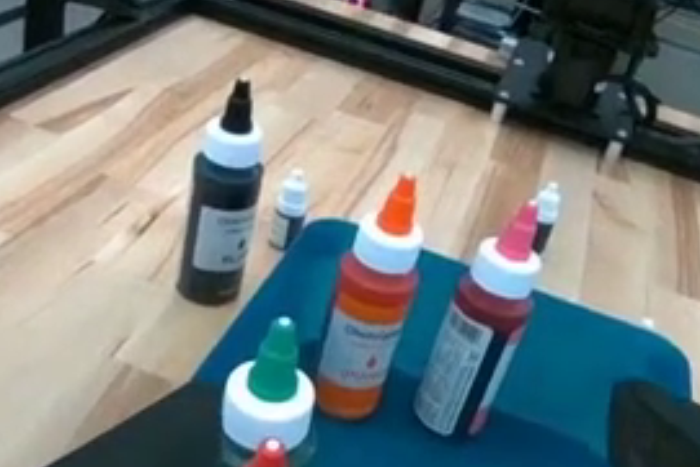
If the red-topped bottle at (481, 331) were knocked directly away from the black bottle at (228, 161), would it slide toward the left or right edge of the picture?
=> Right
If the orange-top bottle at (378, 279) should be pushed toward the black bottle at (228, 161), do the fingers go on its right or left side in the camera image?
=> Right
Say the red-topped bottle at (481, 331) is blown leftward. Does it drift toward the edge or the middle of the image?
=> The middle
